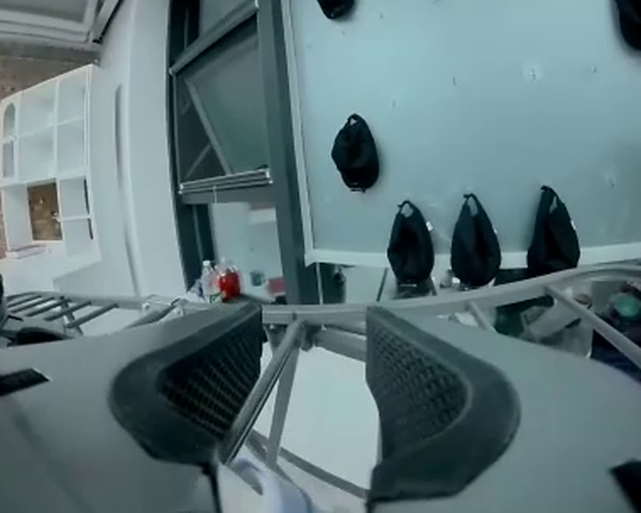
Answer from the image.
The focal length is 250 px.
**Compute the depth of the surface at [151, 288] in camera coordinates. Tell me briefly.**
From where the picture was taken, the surface at [151, 288] is about 139 cm away.

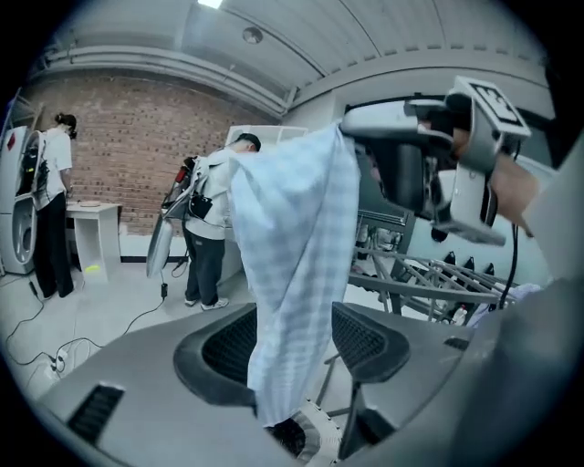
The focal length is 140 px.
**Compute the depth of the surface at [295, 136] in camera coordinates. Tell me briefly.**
From where the picture was taken, the surface at [295, 136] is about 139 cm away.

